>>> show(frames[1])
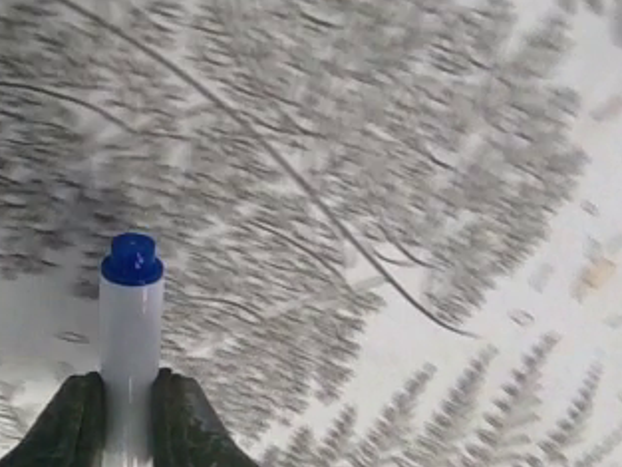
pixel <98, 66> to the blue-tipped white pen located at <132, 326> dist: 0.038 metres
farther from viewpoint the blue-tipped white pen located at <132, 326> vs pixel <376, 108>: pixel <376, 108>
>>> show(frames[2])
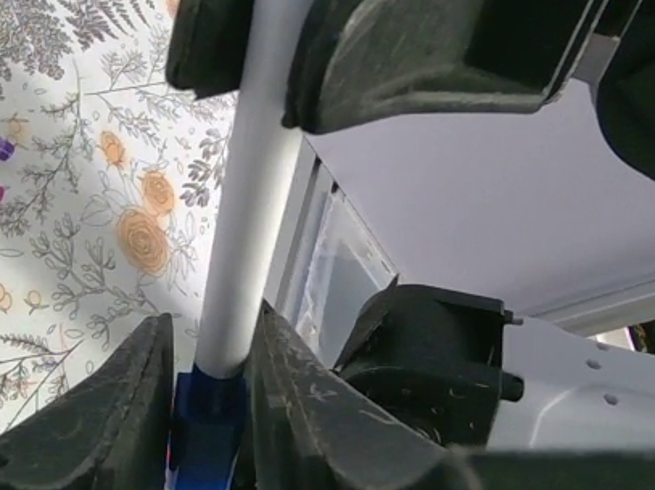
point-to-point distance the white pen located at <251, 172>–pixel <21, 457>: 0.044 metres
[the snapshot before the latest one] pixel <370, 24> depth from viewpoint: 0.140 metres
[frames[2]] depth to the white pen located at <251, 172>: 0.090 metres
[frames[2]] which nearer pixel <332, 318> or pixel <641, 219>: pixel <332, 318>
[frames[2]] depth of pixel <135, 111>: 0.413 metres
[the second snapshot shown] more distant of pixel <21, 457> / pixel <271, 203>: pixel <271, 203>
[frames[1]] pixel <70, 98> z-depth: 0.119 metres
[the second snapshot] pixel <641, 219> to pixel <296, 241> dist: 0.310 metres
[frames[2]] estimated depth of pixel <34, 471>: 0.065 metres
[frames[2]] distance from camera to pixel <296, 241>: 0.533 metres
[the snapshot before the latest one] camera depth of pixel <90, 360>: 0.150 metres
